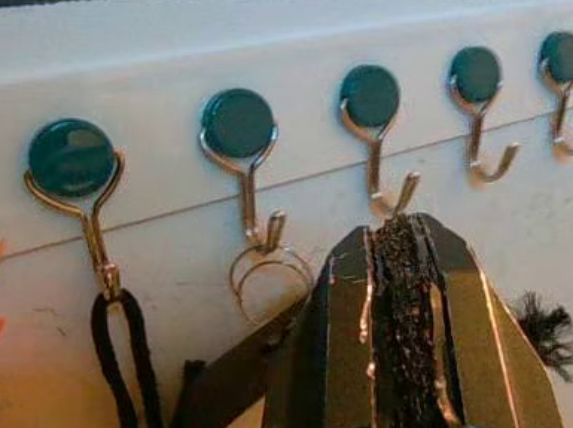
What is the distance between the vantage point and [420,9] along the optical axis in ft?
0.589

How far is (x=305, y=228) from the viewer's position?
0.568 feet

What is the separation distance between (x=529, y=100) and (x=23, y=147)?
0.530 feet

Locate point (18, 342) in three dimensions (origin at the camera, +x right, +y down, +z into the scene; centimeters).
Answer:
(-6.1, 2.9, 14.4)

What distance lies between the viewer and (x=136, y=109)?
14.6 centimetres

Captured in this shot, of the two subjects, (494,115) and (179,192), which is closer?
(179,192)

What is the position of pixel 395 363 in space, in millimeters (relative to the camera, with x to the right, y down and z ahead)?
(13, 18, 73)

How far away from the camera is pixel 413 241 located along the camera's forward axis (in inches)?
3.56

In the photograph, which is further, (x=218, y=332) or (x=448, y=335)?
(x=218, y=332)

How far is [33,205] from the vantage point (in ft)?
0.456

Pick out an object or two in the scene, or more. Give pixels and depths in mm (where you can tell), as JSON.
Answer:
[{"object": "black strap", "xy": [125, 406], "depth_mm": 156}, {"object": "metal key ring", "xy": [271, 268]}]

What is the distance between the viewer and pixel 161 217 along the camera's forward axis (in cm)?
15.4

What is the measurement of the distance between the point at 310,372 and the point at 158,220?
0.292ft

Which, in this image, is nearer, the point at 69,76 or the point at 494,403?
the point at 494,403

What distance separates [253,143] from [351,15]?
0.160 feet

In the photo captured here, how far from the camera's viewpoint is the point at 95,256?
0.147 meters

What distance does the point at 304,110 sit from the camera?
0.545 feet

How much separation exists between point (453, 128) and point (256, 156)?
71 millimetres
